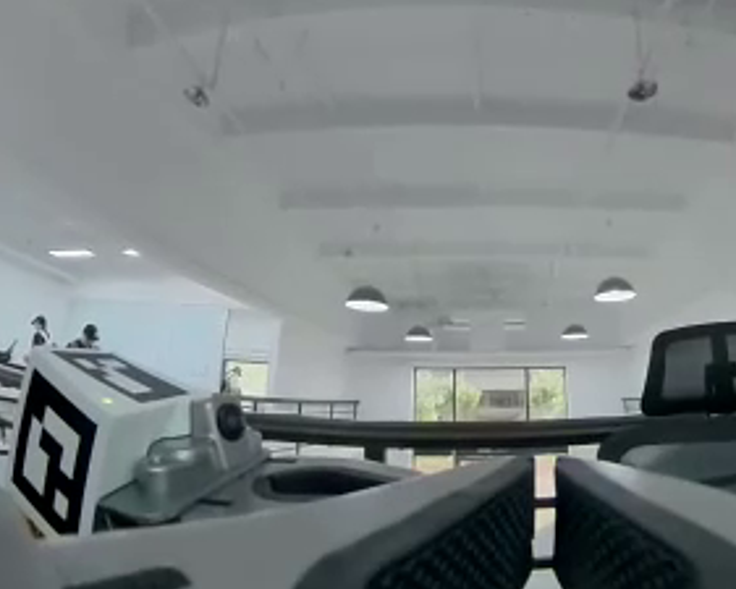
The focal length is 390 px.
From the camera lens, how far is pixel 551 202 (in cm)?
449.4

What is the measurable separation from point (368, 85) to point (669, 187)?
12.381 feet

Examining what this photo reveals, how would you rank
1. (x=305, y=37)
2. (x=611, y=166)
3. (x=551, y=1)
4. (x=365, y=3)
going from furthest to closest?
(x=611, y=166), (x=305, y=37), (x=365, y=3), (x=551, y=1)

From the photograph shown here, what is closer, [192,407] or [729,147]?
[192,407]

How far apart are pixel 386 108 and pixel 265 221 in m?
2.481

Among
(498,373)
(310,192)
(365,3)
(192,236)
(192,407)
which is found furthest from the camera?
(498,373)

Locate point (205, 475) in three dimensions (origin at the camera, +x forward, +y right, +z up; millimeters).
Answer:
(164, -70, -71)

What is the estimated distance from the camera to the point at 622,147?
3.333 metres

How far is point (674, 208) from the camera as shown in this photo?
3.920 metres

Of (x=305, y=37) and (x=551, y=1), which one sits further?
(x=305, y=37)

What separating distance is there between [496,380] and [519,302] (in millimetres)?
1519

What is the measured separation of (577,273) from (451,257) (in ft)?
7.126

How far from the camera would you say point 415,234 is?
19.427 ft

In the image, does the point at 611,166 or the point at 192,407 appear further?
the point at 611,166

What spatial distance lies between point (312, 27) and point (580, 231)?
13.891 ft

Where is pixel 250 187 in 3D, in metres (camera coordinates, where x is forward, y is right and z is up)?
(5.189, -1.532, 1.310)

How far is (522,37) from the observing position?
2545 millimetres

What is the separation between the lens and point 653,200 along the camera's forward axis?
3.975 m

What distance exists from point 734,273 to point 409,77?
4.058 m

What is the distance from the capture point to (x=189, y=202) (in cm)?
444.7

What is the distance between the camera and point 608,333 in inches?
238.90

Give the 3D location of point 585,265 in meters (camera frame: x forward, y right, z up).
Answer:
(5.649, 3.443, 0.450)

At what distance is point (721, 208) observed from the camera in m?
3.105
